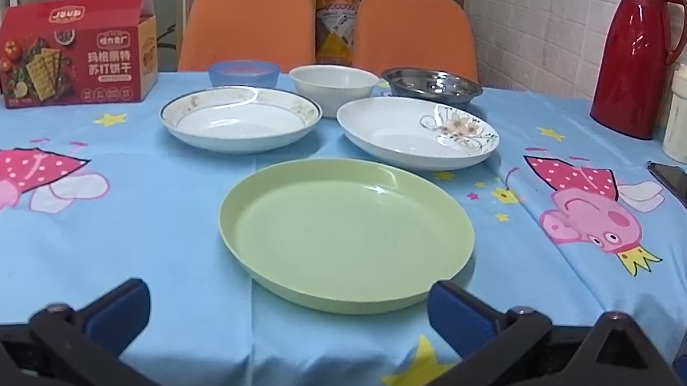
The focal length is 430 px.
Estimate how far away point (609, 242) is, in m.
0.30
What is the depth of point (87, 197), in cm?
32.7
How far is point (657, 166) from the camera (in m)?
0.43
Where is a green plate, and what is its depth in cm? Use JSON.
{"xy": [337, 236], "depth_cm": 30.2}
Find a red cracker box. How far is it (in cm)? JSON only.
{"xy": [66, 50], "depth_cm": 50.7}
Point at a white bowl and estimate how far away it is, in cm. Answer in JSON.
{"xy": [340, 92], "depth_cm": 48.7}
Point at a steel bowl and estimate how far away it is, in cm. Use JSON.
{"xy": [443, 82], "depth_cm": 58.7}
